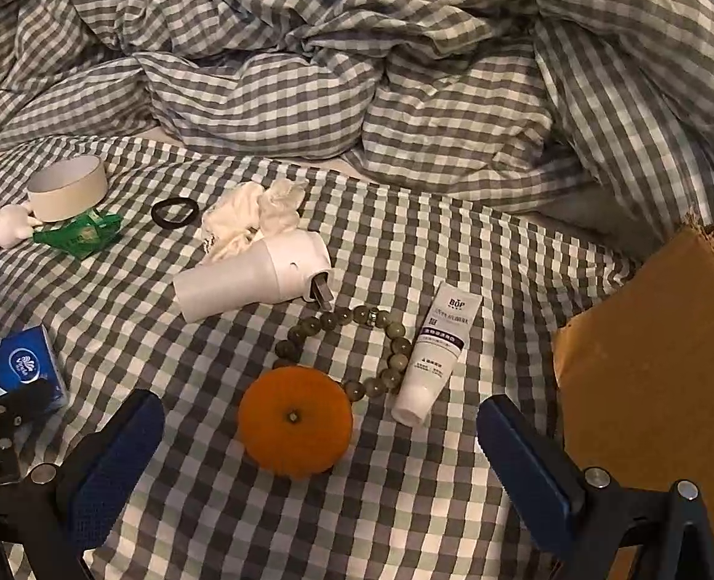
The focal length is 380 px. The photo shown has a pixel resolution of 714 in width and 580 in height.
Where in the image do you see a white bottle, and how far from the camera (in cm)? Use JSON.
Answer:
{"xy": [256, 275], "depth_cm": 22.7}

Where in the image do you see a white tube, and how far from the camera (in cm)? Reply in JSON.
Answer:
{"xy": [437, 352], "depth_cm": 22.9}

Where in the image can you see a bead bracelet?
(348, 346)

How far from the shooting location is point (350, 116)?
33.0cm

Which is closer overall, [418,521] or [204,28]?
[418,521]

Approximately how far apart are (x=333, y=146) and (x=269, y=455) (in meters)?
0.288

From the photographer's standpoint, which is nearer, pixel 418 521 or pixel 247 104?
pixel 418 521

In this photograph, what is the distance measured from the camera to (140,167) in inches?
12.93

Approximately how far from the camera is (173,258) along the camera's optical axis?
0.261 m

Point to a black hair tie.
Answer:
(174,212)

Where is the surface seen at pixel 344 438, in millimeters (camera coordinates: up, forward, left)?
(-70, 170, 5)

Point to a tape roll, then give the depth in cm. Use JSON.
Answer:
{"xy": [68, 187], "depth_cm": 25.0}

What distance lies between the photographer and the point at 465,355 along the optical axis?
0.243m

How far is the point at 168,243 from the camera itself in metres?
0.267

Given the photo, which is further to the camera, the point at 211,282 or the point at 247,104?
the point at 247,104

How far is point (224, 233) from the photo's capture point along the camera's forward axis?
0.257 meters

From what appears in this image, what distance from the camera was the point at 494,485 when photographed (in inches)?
7.22

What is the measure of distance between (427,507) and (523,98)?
317mm

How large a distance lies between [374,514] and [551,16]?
0.381 meters

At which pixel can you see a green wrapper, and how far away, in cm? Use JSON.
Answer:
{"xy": [80, 236], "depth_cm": 22.1}

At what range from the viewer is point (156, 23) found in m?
0.296

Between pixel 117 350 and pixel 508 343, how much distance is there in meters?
0.262

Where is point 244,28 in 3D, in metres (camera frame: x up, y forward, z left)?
(0.249, 0.287, 0.101)
